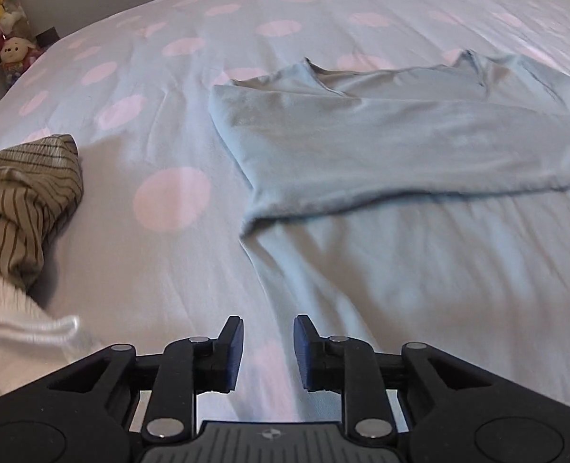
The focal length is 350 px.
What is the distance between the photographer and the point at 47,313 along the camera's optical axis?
229mm

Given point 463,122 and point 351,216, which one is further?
point 463,122

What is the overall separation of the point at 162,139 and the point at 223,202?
0.12 m

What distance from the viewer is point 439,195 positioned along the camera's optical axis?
25.3 centimetres

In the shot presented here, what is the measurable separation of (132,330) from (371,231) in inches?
6.92

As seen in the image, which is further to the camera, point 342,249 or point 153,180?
point 153,180

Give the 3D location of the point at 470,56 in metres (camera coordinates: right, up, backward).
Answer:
(0.239, 0.225, -0.370)

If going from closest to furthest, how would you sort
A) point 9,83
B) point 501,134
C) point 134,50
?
point 501,134, point 134,50, point 9,83

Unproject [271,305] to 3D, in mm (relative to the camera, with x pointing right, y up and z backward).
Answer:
(-8, -45, -216)

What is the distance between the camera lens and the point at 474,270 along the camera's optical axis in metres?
0.21

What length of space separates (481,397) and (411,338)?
0.13 meters

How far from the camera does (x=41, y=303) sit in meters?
0.24

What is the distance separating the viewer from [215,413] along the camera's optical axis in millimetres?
179

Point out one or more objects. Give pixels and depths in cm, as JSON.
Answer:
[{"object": "bed", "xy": [182, 80], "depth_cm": 40.8}]

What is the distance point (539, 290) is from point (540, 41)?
526mm

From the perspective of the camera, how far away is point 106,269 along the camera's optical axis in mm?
248

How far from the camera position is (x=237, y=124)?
299 millimetres

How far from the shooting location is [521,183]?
0.25m
